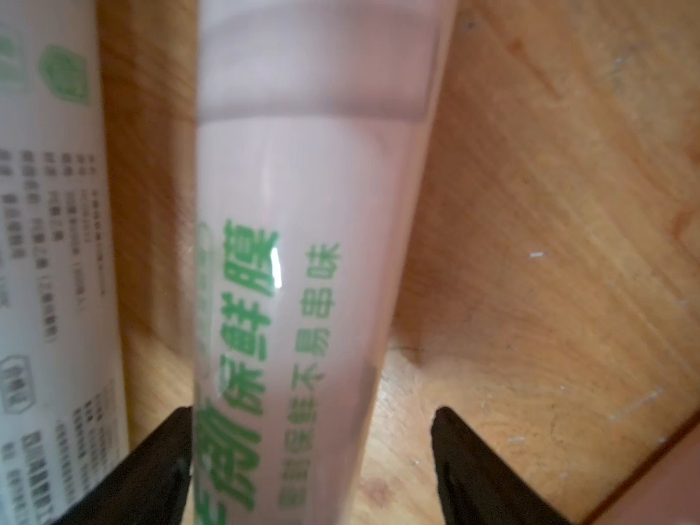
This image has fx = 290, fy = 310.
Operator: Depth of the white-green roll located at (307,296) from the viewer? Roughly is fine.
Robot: It's 51 millimeters away.
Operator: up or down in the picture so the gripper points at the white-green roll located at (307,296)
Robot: Shift up.
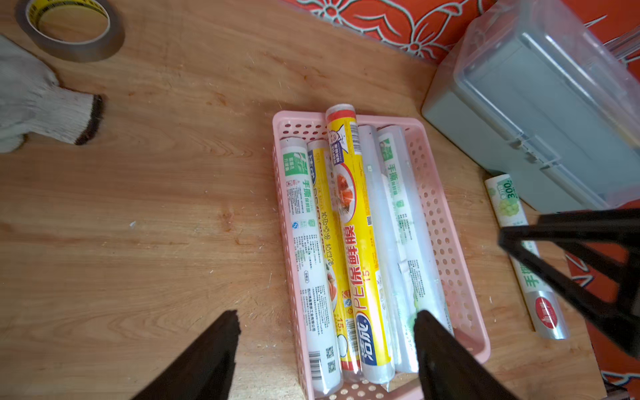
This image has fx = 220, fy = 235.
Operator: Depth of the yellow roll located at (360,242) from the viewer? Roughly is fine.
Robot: It's 268 millimeters away.
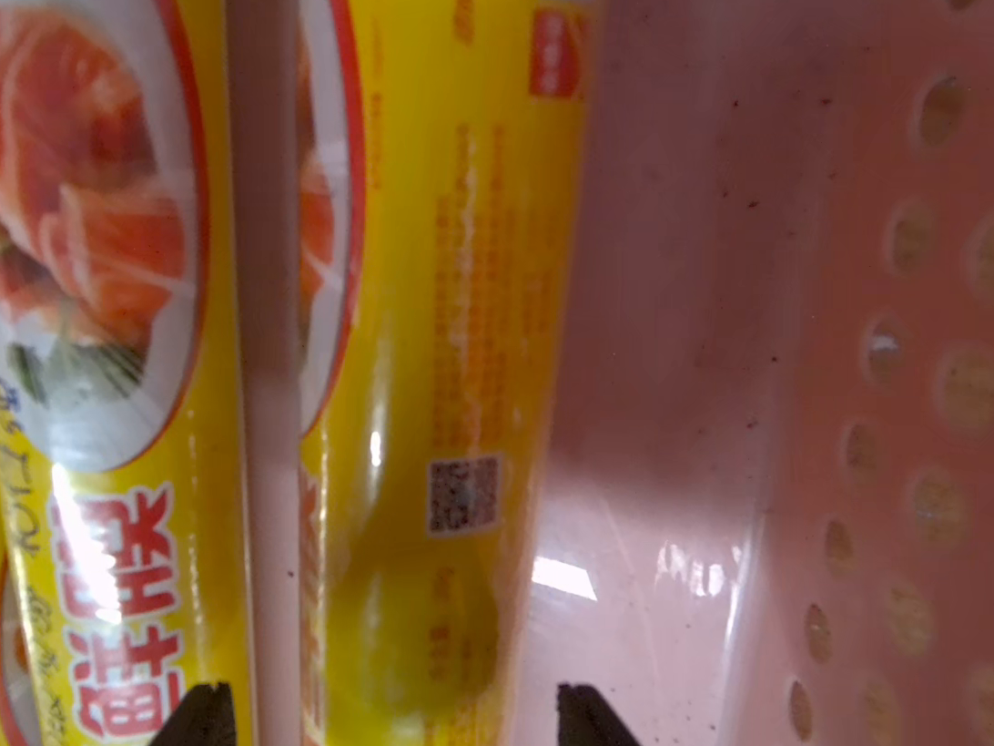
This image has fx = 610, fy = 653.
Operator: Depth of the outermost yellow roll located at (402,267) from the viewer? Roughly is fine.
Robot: It's 71 millimeters away.
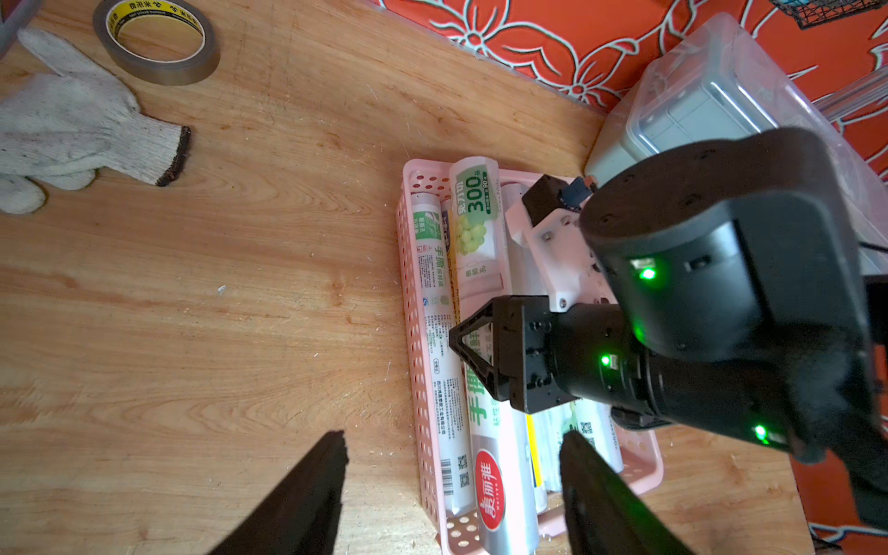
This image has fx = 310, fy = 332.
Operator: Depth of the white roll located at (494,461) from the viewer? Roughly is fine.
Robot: It's 241 millimeters away.
